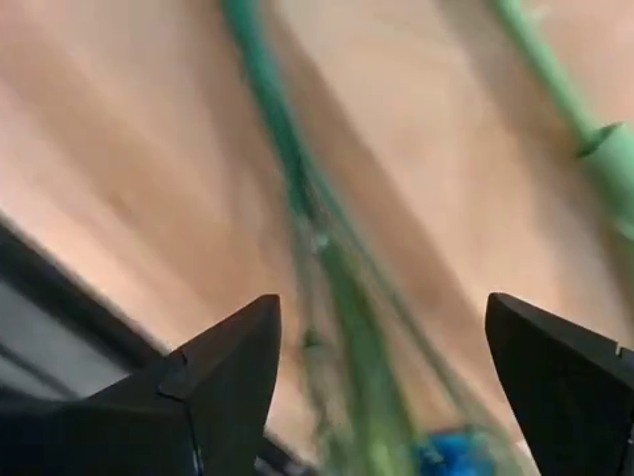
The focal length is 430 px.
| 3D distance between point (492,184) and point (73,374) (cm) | 15.1 |
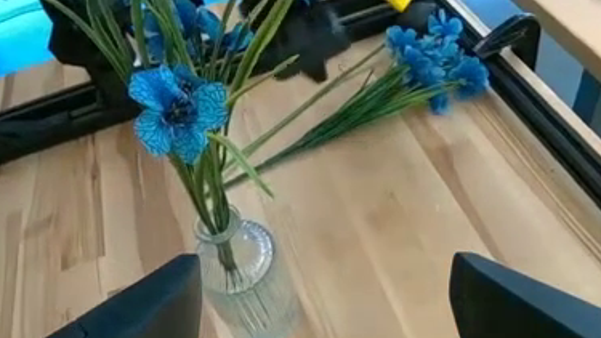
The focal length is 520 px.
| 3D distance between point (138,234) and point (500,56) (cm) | 40.0 |
